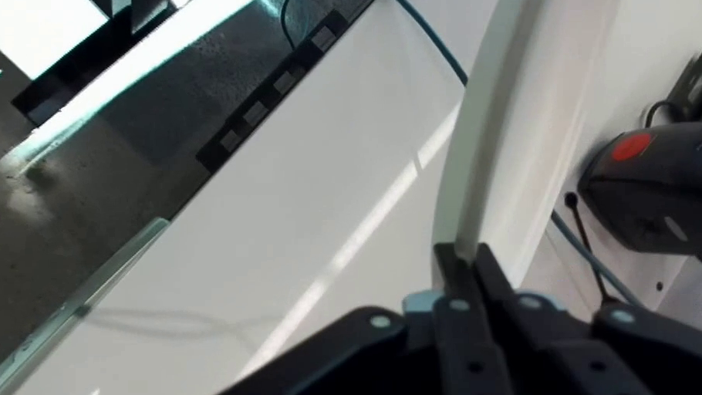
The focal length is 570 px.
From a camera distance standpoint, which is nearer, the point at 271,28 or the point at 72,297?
the point at 72,297

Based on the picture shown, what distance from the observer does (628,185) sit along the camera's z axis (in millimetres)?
674

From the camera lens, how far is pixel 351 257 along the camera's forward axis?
62.8cm

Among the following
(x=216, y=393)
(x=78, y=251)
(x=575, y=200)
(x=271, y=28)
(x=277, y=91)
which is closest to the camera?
(x=216, y=393)

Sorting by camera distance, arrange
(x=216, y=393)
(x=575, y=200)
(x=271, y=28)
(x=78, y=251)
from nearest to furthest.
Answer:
(x=216, y=393) < (x=575, y=200) < (x=78, y=251) < (x=271, y=28)

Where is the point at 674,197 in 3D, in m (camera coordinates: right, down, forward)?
(0.360, 0.000, 0.622)

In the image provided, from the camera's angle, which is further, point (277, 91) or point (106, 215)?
point (106, 215)

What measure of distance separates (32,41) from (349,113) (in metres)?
1.057

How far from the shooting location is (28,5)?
4.422ft

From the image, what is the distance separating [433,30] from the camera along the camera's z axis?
0.642 m

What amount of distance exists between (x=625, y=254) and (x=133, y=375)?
2.096 feet

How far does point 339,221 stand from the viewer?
24.62 inches

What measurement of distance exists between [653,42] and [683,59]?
6.1 centimetres

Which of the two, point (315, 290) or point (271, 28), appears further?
point (271, 28)

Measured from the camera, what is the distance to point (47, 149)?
1342 mm

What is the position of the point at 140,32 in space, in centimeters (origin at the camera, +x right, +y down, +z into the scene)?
(-46.7, -36.5, 127.9)

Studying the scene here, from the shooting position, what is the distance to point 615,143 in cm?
73.4

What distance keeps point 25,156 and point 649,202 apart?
4.236 feet

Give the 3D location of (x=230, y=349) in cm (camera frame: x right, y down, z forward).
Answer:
(-12.3, 15.5, 57.5)

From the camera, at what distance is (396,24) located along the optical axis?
2.164 ft

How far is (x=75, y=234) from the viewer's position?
1.351 m

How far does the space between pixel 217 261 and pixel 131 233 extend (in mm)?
911

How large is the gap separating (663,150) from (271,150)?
0.452m
